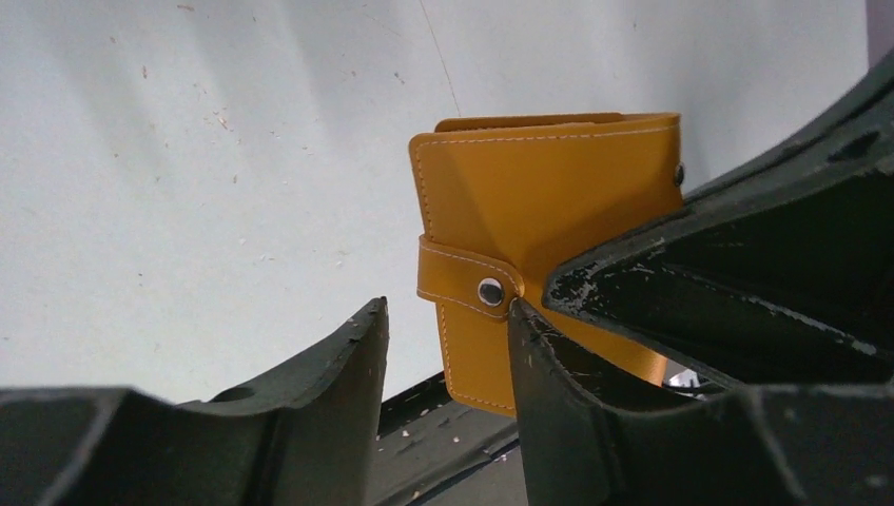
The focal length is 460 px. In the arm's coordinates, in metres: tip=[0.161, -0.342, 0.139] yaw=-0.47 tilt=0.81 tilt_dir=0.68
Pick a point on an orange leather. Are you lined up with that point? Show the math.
Orange leather: pixel (538, 185)
Going straight down, the gripper lands at: (438, 306)
Error right in the picture: about 0.019 m
Error up in the picture: about 0.041 m
Picture right, in the arm's axes = (cos(yaw), sin(yaw)) = (cos(-0.47), sin(-0.47)) = (0.892, -0.453)
Picture up, in the arm's axes = (-sin(yaw), cos(yaw)) = (0.453, 0.892)
Move = error right * picture right + error up * picture up = 0.019 * (0.892, -0.453) + 0.041 * (0.453, 0.892) = (0.036, 0.028) m
Target = tip + move = (0.161, -0.342) + (0.036, 0.028) = (0.197, -0.314) m
Length of the move = sqrt(0.036^2 + 0.028^2) = 0.046 m
Lined up (within 0.02 m)? 0.046 >= 0.02, so no
